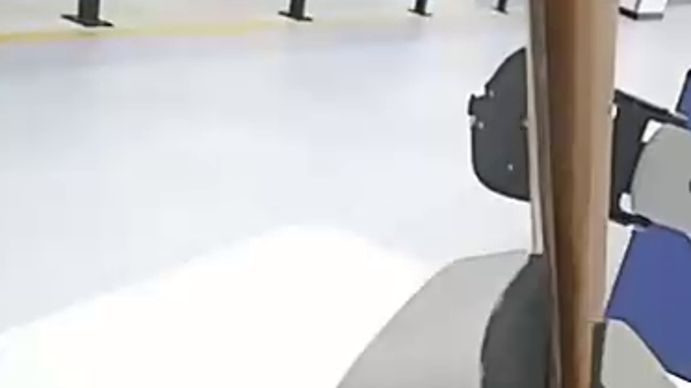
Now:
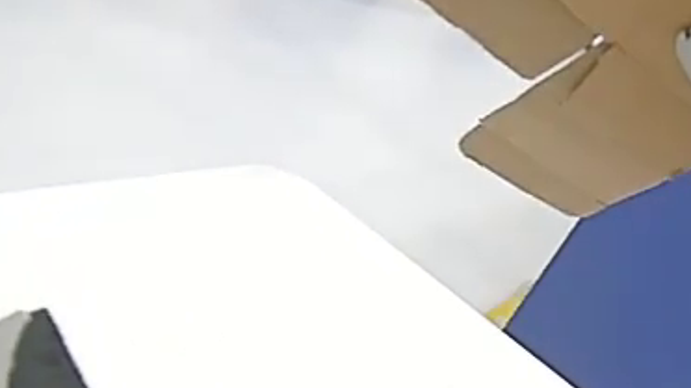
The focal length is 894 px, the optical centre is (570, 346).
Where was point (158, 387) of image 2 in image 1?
out of view
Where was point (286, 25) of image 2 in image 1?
[337, 84]
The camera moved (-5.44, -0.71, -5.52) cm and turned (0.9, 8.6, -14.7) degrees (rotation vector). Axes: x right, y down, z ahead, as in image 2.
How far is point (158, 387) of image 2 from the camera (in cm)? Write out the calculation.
In image 1: out of view, so can't triangulate
Estimated depth ~ 51.3 cm
